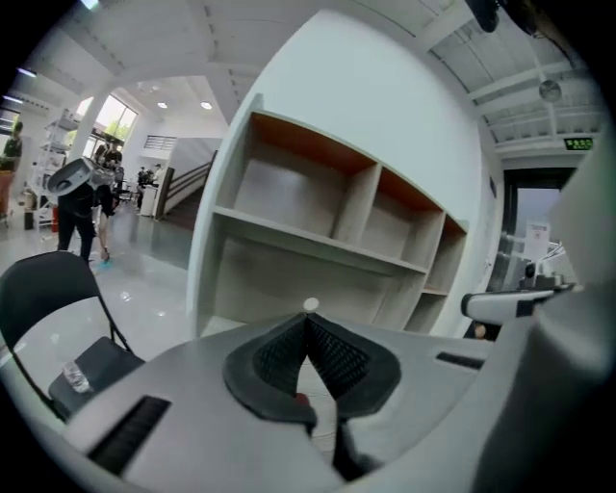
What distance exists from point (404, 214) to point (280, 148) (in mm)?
497

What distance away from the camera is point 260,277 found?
1.352ft

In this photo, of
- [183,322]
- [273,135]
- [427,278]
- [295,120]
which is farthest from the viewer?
[183,322]

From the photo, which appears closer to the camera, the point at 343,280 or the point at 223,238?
the point at 223,238

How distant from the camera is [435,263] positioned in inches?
22.35

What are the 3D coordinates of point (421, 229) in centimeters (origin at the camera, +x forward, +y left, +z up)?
(45.2, -42.2, 5.0)

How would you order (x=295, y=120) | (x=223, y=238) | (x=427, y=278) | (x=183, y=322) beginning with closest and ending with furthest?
(x=295, y=120) → (x=223, y=238) → (x=427, y=278) → (x=183, y=322)

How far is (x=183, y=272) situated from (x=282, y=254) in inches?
64.55

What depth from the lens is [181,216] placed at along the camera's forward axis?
119.68 inches

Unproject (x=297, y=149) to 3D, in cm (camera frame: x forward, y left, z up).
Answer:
(35.4, 2.3, 25.4)

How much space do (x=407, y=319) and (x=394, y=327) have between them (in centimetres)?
6.2

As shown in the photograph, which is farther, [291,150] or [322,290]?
[322,290]

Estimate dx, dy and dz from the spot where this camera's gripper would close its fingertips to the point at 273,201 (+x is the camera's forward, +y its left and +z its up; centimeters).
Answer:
(27.9, 9.9, 16.9)

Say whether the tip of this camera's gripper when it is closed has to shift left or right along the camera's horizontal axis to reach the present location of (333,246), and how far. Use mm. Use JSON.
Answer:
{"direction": "right", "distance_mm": 48}

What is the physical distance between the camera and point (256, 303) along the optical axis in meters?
0.422

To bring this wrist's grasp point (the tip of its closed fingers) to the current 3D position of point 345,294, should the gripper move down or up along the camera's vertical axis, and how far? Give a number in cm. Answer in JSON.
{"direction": "down", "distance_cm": 12.7}

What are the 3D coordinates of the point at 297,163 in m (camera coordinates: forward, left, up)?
(0.385, 0.025, 0.230)

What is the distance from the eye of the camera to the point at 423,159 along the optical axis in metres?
0.477

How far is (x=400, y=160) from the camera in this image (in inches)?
17.83

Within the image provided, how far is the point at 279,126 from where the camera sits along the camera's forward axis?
0.267m

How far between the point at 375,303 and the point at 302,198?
0.488m

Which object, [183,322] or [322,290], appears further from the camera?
[183,322]

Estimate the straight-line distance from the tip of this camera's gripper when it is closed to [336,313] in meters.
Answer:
0.445

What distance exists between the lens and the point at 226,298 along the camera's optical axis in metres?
0.396

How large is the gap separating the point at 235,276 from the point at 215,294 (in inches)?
3.38

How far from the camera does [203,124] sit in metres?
2.920

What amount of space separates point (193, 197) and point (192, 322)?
15.775ft
